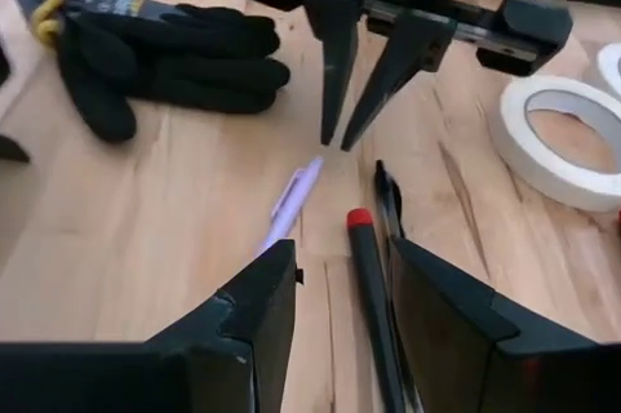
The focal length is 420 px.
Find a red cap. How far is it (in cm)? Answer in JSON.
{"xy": [358, 218], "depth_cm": 22.2}
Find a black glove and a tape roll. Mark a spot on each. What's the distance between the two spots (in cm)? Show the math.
Black glove: at (186, 60), depth ≈ 26.5 cm
Tape roll: at (594, 191), depth ≈ 25.3 cm
Difference across the image ≈ 26.6 cm
Depth difference = 26.5 - 25.3 = 1.2 cm
Distance = √(difference across the image² + depth difference²) = √(26.6² + 1.2²) = 26.6 cm
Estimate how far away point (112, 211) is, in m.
0.222
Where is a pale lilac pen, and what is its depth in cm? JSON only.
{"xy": [287, 208], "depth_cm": 23.6}
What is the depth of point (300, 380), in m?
0.184
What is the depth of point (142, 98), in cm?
27.3
